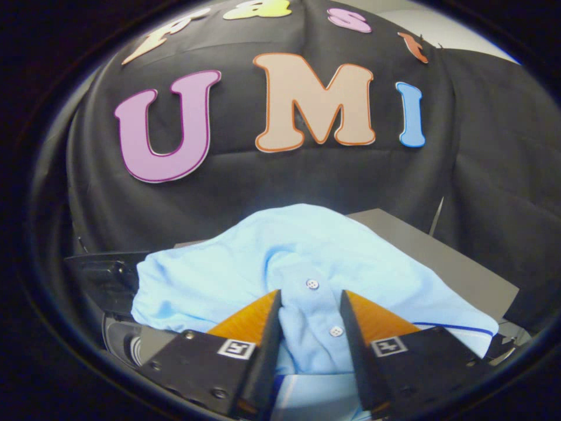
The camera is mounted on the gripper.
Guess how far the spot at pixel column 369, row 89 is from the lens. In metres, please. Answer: Approximately 0.387 metres.
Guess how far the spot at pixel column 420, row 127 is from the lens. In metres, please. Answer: Approximately 0.468 metres.
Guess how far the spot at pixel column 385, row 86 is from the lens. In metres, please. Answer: Approximately 0.390 metres.
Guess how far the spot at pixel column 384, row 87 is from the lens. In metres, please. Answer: Approximately 0.391 metres.
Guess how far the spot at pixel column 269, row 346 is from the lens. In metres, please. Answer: Approximately 0.072 metres.
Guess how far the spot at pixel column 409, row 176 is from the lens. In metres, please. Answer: Approximately 0.538 metres.
